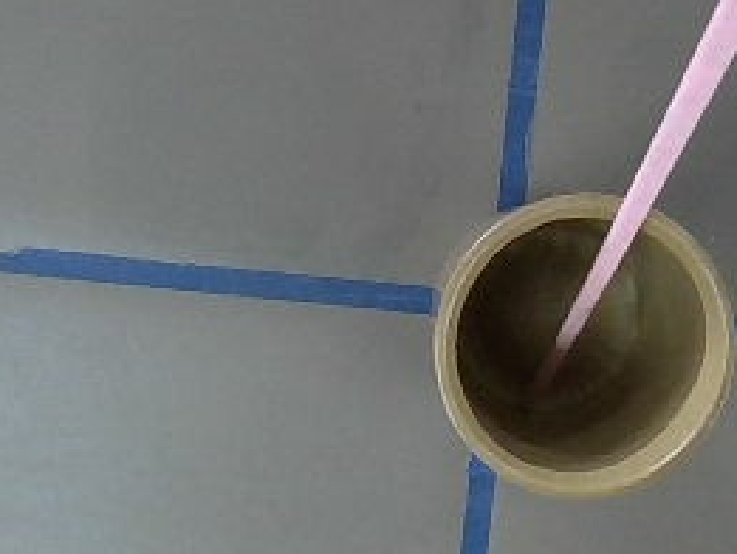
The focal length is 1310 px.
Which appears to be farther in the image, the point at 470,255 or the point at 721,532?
the point at 721,532

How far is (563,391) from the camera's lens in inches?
18.17

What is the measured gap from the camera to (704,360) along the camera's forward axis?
1.165 ft

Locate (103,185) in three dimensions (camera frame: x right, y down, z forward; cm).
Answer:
(-9.4, -3.2, 48.2)

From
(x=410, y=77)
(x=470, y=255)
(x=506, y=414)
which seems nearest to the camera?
(x=470, y=255)

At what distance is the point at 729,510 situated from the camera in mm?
477

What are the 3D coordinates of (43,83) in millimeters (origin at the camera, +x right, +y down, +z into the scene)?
(-114, -67, 482)

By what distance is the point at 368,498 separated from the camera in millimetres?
483

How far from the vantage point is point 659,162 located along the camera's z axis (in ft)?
1.043

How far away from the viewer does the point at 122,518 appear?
1.602 feet

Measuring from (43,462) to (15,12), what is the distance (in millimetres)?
160

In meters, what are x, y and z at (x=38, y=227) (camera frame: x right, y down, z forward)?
(-0.118, -0.017, 0.484)

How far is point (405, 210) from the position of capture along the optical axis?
47.7 centimetres

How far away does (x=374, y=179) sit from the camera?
47.7 cm

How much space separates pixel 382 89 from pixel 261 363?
107mm

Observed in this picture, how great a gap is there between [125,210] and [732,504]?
9.73 inches

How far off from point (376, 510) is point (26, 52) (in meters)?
0.205

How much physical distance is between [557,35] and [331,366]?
0.142m

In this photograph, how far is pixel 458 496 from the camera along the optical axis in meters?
0.481

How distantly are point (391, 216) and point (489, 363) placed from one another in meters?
0.064

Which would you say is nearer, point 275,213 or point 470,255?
point 470,255

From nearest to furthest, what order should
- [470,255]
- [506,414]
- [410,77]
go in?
[470,255]
[506,414]
[410,77]
